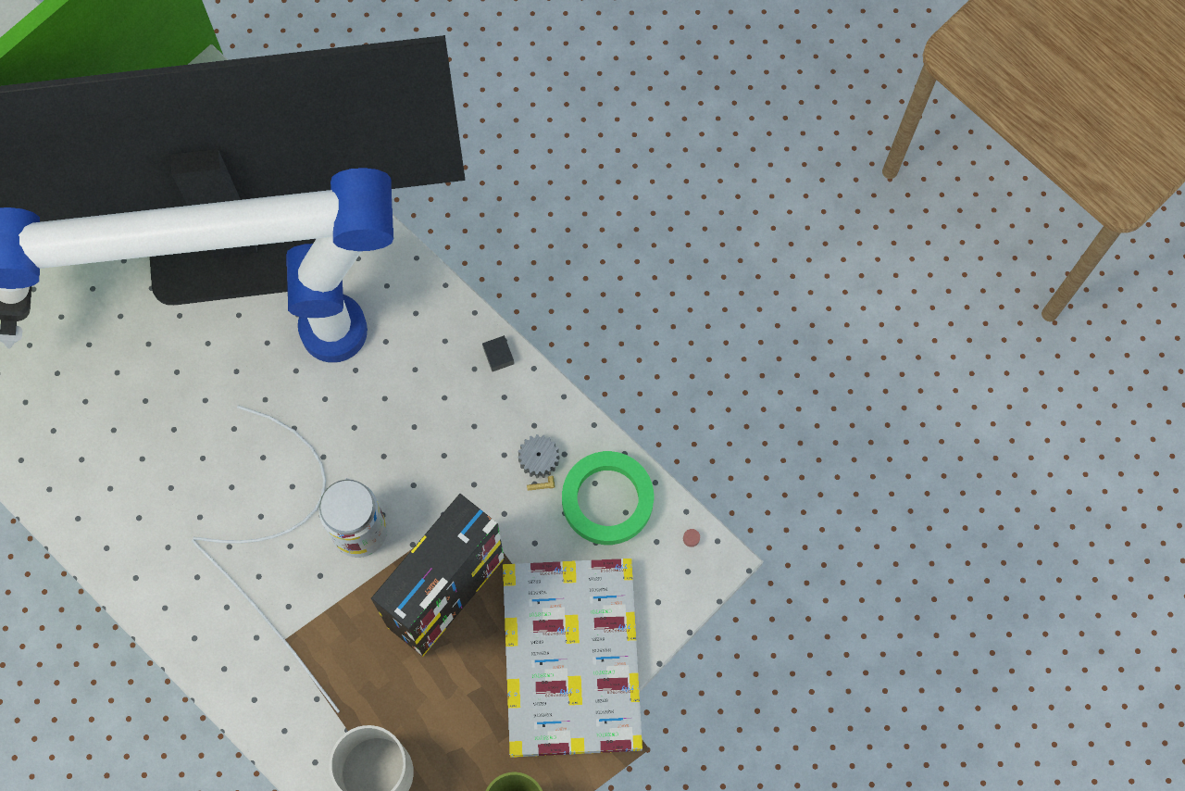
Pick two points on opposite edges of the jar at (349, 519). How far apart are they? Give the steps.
Actual span ≈ 6.6 cm
Edges: (327, 531), (378, 505)
Apparent span = √((378 - 327)² + (531 - 505)²) = 57 px
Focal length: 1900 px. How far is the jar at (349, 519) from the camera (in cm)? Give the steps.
Depth = focal length · actual span / apparent span = 1900 · 6.6 / 57 = 220.0 cm
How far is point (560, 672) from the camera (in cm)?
226.4
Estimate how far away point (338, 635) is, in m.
2.299
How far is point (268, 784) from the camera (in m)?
3.095
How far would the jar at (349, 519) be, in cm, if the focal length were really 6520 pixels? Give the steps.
Depth = focal length · actual span / apparent span = 6520 · 6.6 / 57 = 754.9 cm
